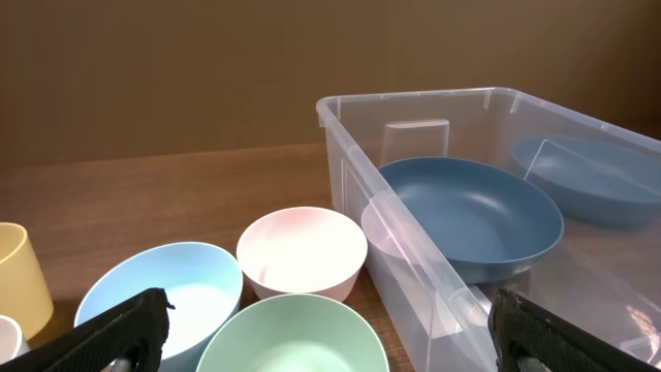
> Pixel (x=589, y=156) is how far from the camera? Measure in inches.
The depth is 13.8 in.
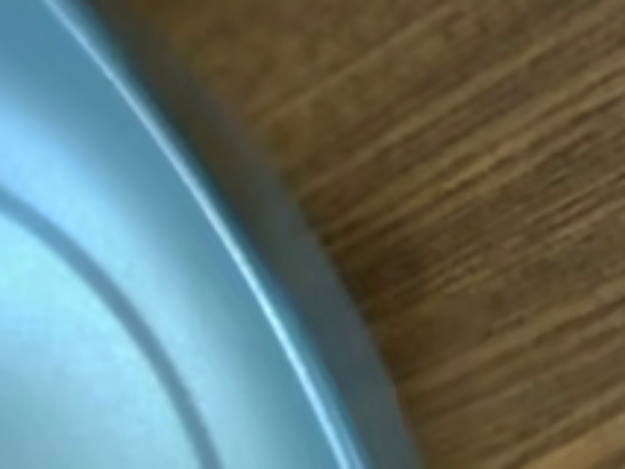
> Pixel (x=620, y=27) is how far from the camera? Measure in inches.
The depth is 4.4 in.
